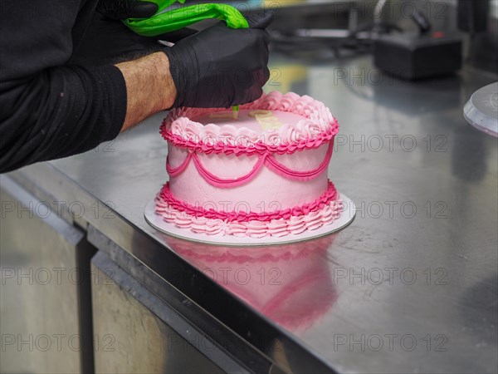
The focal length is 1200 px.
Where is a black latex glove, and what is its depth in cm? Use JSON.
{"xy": [221, 65], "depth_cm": 119.9}
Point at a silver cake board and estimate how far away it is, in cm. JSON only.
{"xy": [250, 240], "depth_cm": 116.6}
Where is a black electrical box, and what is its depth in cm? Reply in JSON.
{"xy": [418, 54], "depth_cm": 169.8}
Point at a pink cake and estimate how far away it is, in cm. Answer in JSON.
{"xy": [251, 169], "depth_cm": 115.5}
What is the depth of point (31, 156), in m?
1.11
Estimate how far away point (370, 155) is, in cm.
141.2
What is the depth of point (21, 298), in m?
1.51
